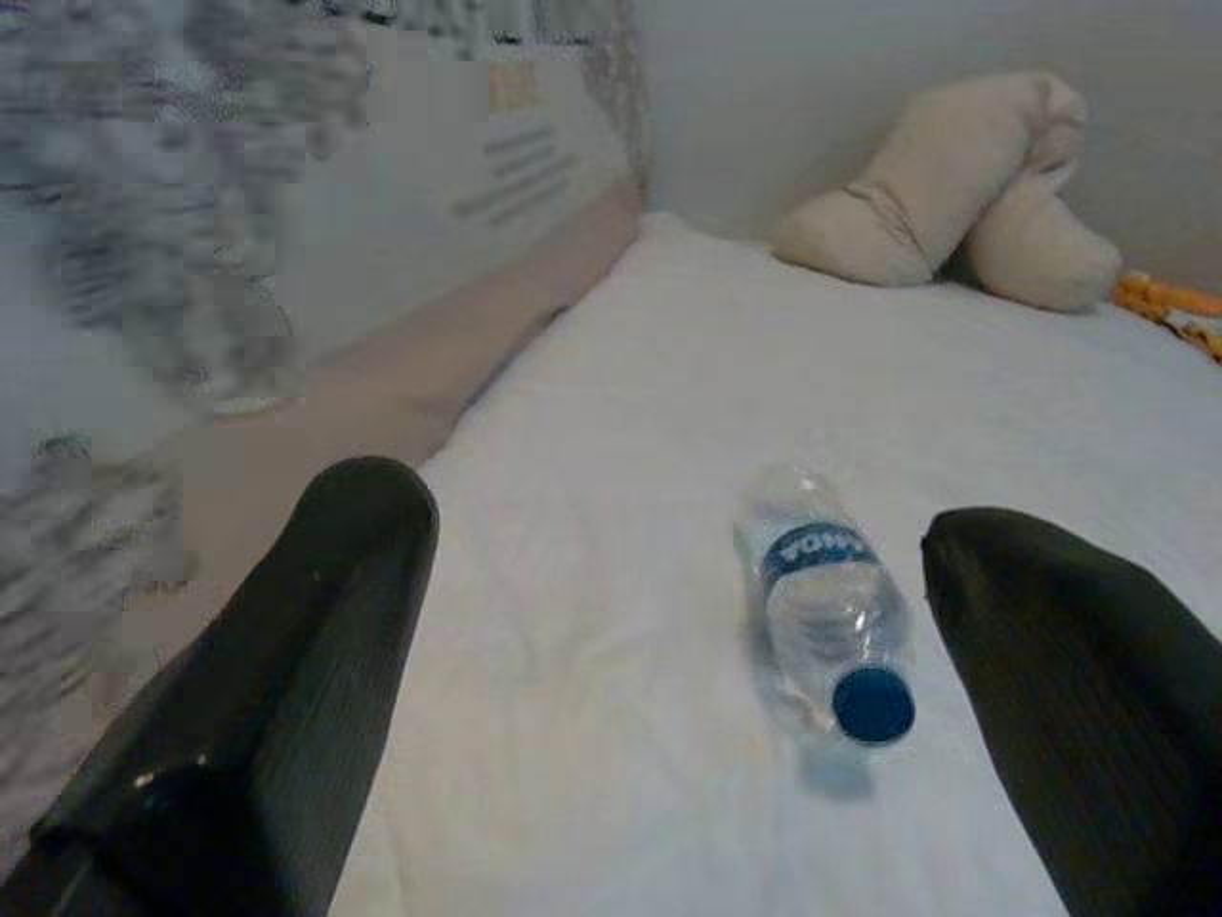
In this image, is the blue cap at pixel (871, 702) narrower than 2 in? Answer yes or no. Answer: yes
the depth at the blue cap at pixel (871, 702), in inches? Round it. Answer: 12
